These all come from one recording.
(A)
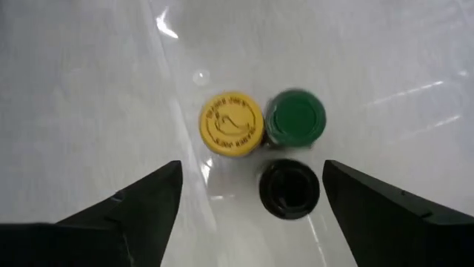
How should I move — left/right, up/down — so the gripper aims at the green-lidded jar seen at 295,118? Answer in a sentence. Correction is 3 centimetres right and 0 centimetres up.
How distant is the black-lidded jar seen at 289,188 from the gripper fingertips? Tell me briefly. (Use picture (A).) 8 centimetres.
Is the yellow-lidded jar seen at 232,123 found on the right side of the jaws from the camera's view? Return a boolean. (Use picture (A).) false
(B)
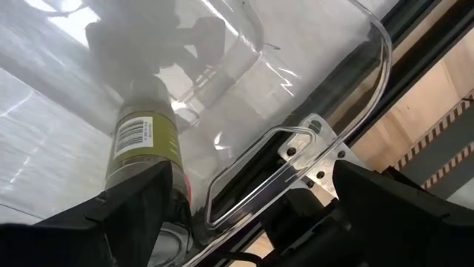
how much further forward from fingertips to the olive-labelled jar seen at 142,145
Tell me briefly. About 3 centimetres, forward only.
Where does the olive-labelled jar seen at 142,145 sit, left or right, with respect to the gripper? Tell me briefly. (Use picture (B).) Left.
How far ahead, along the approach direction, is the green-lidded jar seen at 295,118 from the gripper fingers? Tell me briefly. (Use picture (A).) Something like 8 centimetres.
